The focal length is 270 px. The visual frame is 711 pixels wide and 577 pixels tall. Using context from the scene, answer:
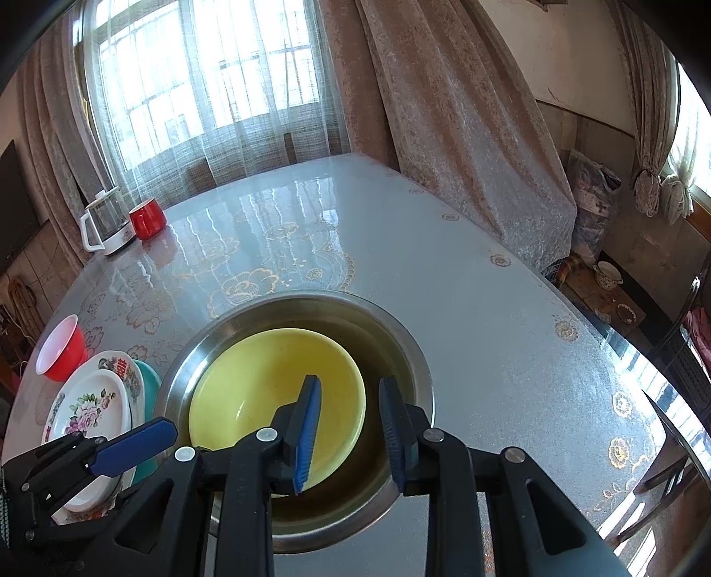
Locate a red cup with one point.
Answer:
(60,355)

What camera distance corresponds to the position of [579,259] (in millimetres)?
1272

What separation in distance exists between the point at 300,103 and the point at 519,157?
87.3 cm

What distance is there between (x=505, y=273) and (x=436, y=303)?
99 mm

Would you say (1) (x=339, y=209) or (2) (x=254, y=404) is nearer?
(2) (x=254, y=404)

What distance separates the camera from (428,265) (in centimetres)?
29.4

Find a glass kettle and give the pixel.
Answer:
[105, 222]

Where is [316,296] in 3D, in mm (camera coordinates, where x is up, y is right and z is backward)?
(10, -23, -194)

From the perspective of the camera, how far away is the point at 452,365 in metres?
0.201

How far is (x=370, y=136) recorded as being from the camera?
815 mm

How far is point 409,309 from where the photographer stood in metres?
0.251

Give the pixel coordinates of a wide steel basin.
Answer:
(413, 355)

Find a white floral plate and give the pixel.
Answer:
(89,413)

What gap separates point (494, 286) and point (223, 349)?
25.9 cm

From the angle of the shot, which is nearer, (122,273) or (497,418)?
(497,418)

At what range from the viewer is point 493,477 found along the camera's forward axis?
0.062 meters

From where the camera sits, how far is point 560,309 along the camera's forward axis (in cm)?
22.0

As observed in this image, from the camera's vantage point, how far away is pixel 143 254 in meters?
0.468

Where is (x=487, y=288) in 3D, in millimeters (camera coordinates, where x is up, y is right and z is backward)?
(23, 143, -256)

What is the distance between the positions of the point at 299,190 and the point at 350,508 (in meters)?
0.569

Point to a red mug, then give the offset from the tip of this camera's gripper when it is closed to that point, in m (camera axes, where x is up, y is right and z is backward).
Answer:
(147, 218), offset (0.257, -0.479, -0.364)

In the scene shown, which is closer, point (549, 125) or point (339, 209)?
point (339, 209)

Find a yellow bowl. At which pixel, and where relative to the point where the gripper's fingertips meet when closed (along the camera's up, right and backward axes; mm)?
(267, 386), offset (-21, -63, -67)
